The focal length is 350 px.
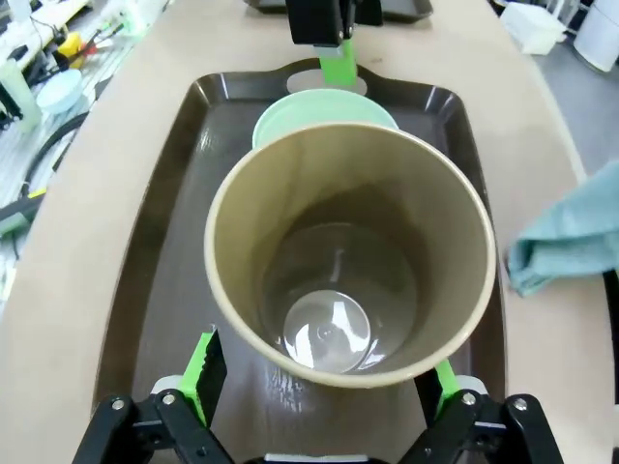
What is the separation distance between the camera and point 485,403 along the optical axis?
88mm

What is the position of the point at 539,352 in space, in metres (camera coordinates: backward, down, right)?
(-0.234, 0.091, 0.183)

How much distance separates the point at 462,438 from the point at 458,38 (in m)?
0.523

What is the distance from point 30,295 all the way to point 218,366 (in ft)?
0.872

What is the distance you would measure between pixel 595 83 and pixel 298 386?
2.931 metres

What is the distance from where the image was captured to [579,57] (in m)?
1.956

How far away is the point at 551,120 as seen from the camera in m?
0.352

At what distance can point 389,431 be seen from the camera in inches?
8.31

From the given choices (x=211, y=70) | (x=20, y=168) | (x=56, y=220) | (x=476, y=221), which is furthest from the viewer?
(x=20, y=168)

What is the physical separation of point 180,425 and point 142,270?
203 mm

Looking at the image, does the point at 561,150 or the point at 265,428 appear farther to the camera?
the point at 561,150

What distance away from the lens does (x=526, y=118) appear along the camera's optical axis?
0.350 metres

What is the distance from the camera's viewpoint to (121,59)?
64.7 centimetres

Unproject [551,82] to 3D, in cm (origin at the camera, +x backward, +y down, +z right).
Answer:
(-174.8, -102.8, 154.9)

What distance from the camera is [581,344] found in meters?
0.234

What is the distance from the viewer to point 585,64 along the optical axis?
75.91 inches

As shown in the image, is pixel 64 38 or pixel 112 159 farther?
pixel 64 38
